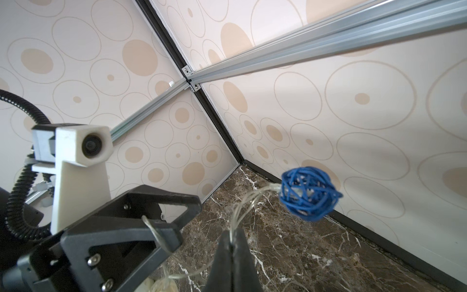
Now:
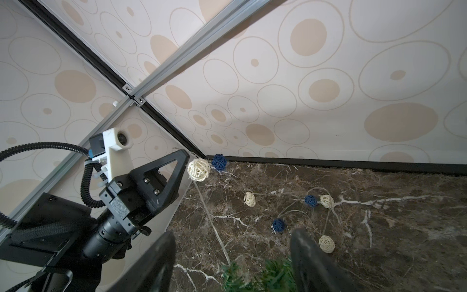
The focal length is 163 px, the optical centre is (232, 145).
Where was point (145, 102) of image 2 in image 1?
[200, 89]
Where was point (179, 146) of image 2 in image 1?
[220, 143]
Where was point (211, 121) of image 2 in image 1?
[263, 135]
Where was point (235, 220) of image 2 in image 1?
[256, 261]
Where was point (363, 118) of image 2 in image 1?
out of view
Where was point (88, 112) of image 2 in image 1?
[145, 87]
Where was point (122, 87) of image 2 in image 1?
[181, 68]
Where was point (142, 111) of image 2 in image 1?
[195, 97]
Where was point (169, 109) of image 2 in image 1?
[221, 103]
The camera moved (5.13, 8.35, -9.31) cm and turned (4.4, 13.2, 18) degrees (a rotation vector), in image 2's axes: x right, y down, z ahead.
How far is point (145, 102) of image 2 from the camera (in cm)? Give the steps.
Match in image 1: (200, 89)
Lens distortion: small
With the camera's turn undone = (200, 89) rotated by (-4.4, -13.2, -18) degrees = (145, 118)
Disparity in y = 118 - 102 = 16 px
Pixels from centre = 118 - 145 = -27 px
Depth = (focal length × move down - pixels from centre × move ahead) / disparity = (163 × 8.35 - (-27) × (-9.31)) / 16 = (1361.05 - 251.37) / 16 = 1109.68 / 16 = 69.4 cm
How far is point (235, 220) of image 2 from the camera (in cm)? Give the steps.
Match in image 1: (256, 261)
Lens distortion: small, but non-square pixels can throw off triangulation
Depth by eye ≈ 53.3 cm
